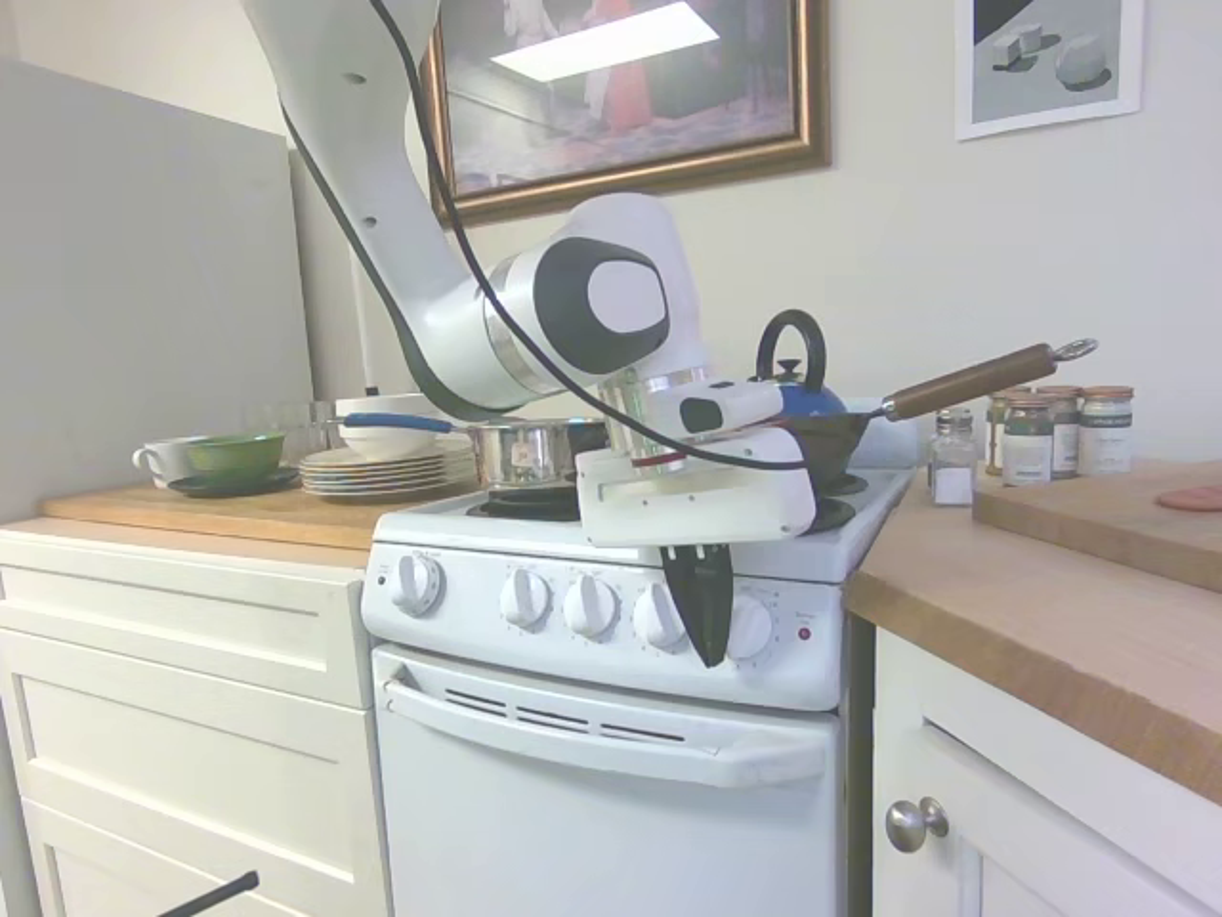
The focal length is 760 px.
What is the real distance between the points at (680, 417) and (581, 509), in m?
0.15
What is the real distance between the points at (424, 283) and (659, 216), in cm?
16.6
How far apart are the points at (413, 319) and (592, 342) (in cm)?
13.8
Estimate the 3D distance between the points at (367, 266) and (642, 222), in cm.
18.5
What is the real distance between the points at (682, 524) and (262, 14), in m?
0.39
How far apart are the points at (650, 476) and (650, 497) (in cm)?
1.6
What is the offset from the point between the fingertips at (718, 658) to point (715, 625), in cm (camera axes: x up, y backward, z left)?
2.9, 1.9, 0.5
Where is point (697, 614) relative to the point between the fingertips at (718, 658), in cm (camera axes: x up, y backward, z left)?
3.5, 0.8, 1.7
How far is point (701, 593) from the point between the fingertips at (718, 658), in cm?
5.7
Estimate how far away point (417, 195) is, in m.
0.50
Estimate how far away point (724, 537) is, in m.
0.52
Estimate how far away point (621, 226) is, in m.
0.50
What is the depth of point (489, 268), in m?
0.48
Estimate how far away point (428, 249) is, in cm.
50.9
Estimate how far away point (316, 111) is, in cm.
42.7
